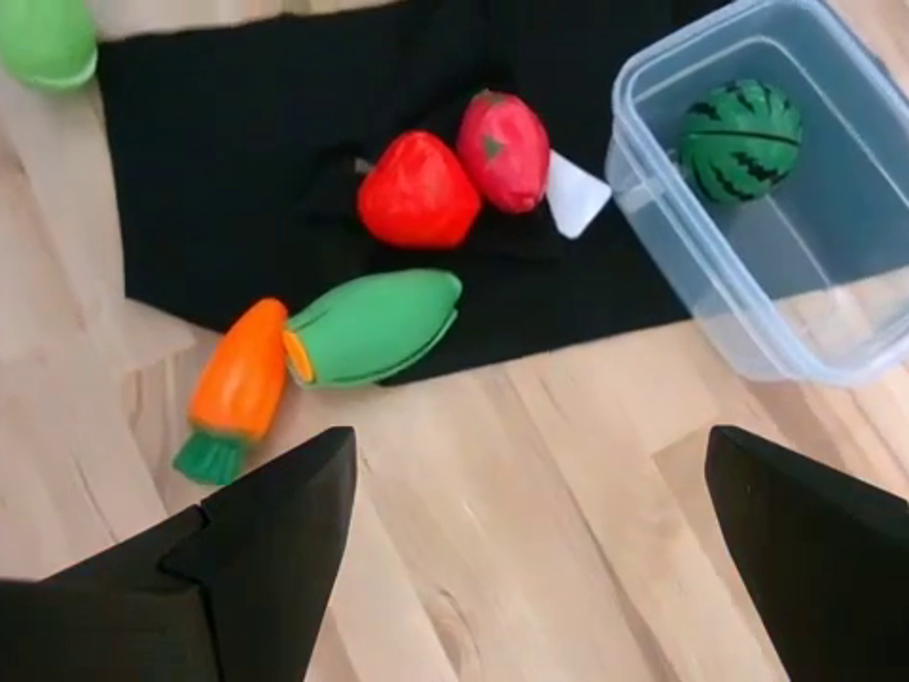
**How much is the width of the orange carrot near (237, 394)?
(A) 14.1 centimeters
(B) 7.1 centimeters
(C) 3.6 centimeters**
(C)

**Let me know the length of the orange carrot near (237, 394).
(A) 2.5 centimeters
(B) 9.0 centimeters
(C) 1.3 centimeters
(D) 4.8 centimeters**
(B)

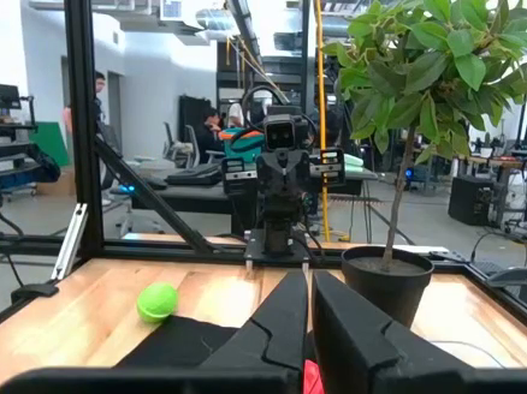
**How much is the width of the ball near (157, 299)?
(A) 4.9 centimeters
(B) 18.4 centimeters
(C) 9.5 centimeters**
(A)

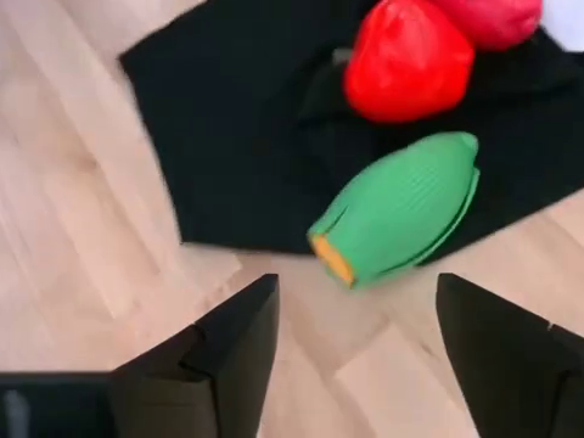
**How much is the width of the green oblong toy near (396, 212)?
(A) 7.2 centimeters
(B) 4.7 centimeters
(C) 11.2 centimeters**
(B)

